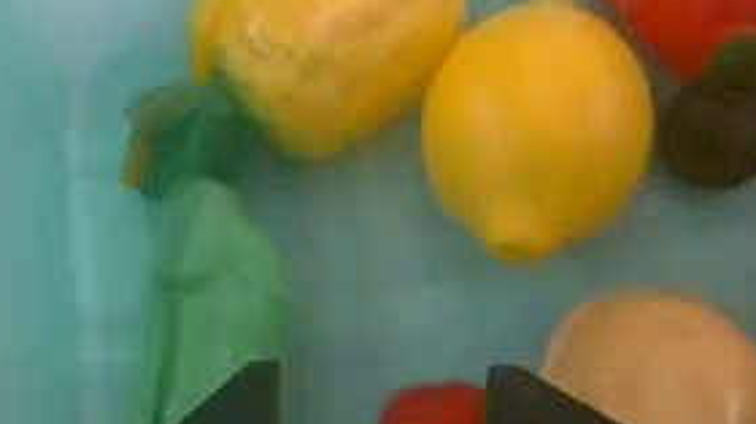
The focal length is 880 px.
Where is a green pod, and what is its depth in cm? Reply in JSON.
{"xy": [220, 298], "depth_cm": 16.1}
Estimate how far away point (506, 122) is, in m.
0.16
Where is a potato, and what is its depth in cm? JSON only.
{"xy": [670, 384], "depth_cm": 14.1}
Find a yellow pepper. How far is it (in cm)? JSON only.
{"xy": [322, 14], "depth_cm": 16.6}
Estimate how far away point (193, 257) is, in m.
0.16
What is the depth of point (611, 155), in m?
0.16
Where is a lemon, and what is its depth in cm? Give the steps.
Pixel: (535, 122)
Endpoints: (448, 214), (622, 40)
Size in pixels = sqrt((622 - 448)^2 + (214 - 40)^2) = 246 px
Actual size: about 4.5 cm
Depth = focal length * actual size / size in pixels = 880 * 4.5 / 246 = 16.1 cm
